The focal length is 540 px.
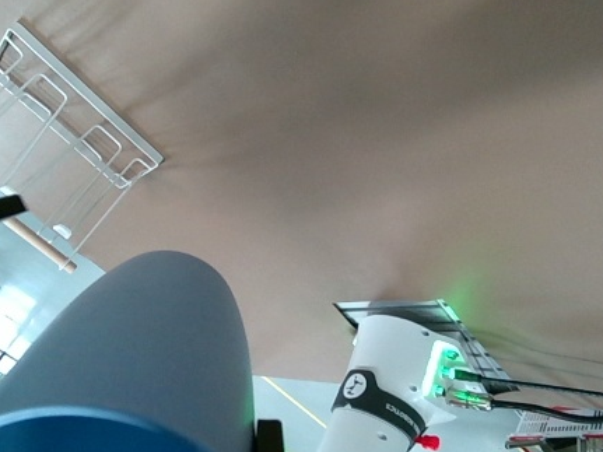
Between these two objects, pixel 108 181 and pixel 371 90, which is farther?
pixel 108 181

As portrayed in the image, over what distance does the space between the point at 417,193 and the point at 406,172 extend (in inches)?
1.11

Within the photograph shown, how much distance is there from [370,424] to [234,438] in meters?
0.57

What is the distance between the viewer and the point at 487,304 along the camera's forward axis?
0.65 meters

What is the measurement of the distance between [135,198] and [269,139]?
13.87 inches

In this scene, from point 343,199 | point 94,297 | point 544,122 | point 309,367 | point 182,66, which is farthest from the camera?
point 309,367

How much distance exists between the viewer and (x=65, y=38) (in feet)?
2.05

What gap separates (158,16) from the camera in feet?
1.74

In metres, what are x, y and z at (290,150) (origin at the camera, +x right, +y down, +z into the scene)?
(-0.013, -0.082, 0.598)

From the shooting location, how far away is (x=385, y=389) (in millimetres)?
687

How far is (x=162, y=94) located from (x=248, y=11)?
0.19m

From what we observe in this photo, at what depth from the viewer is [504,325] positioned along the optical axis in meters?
0.67

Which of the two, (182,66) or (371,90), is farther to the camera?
(182,66)

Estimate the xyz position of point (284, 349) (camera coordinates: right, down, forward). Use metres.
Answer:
(-0.034, 0.251, 1.090)

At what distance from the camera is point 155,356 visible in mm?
134

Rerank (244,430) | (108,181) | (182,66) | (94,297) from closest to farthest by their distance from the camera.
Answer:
(244,430) < (94,297) < (182,66) < (108,181)

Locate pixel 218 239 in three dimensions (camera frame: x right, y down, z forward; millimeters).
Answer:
(-129, 23, 843)

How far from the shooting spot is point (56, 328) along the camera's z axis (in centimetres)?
14.8

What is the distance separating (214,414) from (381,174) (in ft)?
1.50

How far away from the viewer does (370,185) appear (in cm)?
58.2

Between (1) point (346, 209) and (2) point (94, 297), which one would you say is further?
(1) point (346, 209)

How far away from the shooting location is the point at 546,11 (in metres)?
0.37

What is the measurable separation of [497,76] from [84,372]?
386 millimetres
